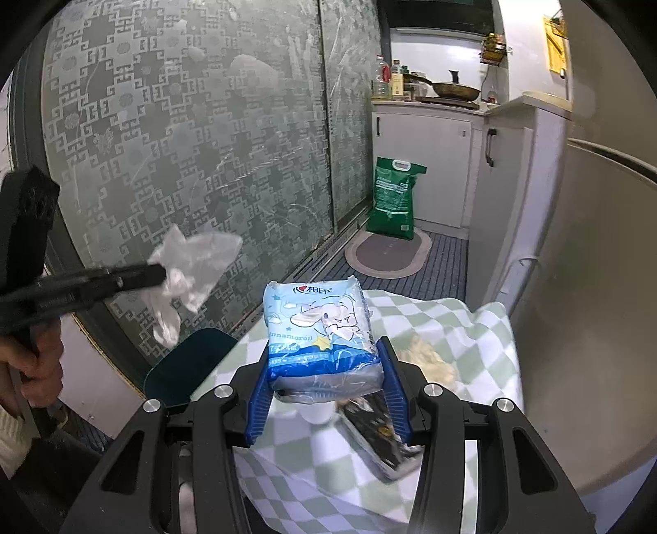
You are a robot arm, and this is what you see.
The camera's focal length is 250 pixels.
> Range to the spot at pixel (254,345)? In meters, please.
0.248
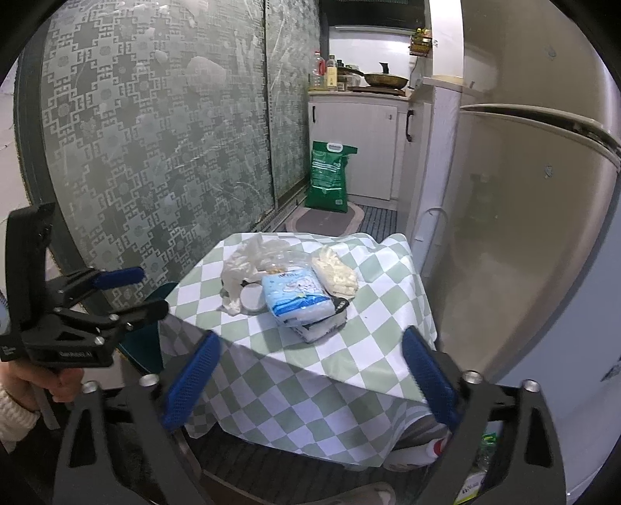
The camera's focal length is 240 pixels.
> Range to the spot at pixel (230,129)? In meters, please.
0.712
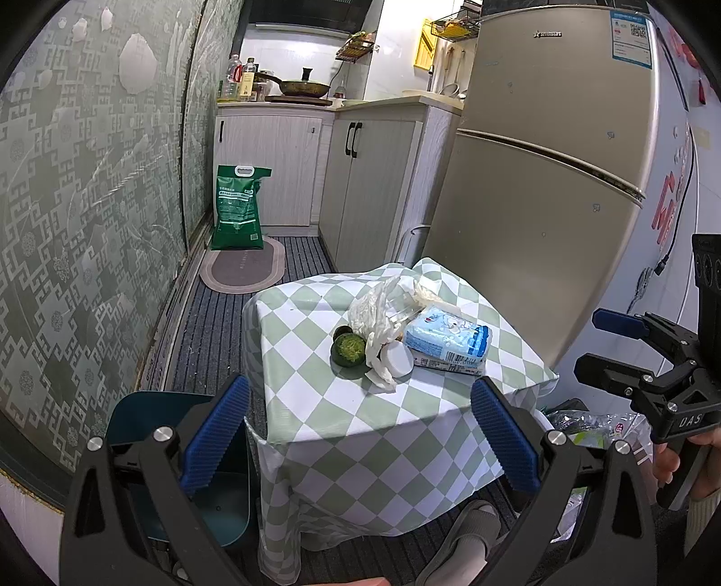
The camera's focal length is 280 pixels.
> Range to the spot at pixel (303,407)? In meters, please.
0.185
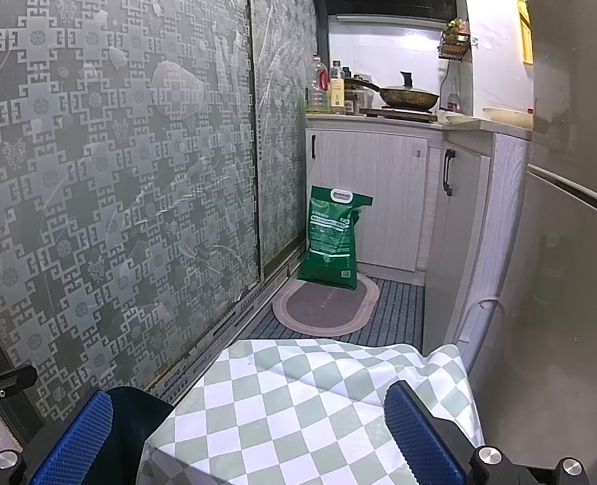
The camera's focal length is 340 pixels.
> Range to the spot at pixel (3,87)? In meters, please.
0.301
